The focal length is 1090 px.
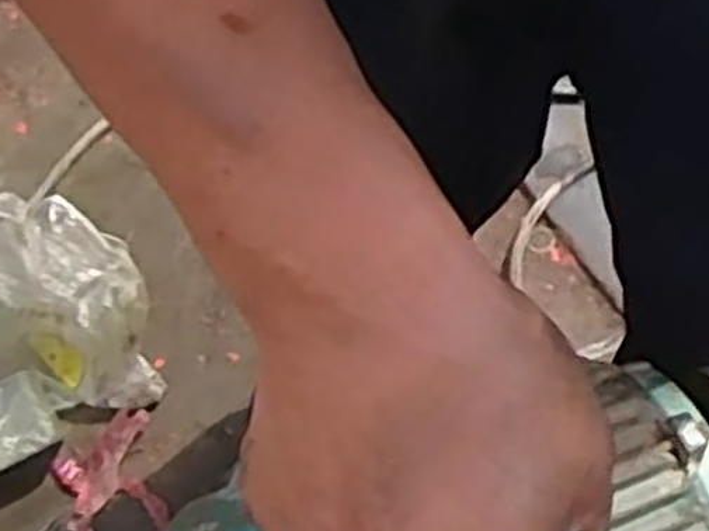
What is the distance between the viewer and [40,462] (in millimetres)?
1260

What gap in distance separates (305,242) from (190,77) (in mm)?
43

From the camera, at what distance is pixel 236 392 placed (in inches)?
49.42

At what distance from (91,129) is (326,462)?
4.169ft

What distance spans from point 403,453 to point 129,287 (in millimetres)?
1004

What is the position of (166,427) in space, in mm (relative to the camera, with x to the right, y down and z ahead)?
(-214, 185, 1250)

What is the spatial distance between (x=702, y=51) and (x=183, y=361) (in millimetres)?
875

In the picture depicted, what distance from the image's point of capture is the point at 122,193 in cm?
140.7

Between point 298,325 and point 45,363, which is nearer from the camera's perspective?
point 298,325

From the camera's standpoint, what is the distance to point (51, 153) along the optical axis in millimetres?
1461

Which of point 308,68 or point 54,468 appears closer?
point 308,68

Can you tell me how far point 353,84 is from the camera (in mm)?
242

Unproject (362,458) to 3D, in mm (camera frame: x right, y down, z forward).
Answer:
(2, 45, 251)

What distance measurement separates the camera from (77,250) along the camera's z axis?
3.873 feet

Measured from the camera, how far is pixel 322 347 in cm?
24.8

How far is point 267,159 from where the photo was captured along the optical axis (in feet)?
0.771

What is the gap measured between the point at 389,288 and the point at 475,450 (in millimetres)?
41

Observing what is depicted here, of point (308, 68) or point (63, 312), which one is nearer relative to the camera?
point (308, 68)

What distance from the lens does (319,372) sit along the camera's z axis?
0.252 m

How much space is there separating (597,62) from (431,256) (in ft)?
1.130

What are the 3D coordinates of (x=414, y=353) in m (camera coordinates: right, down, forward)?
(0.014, 0.020, 0.244)
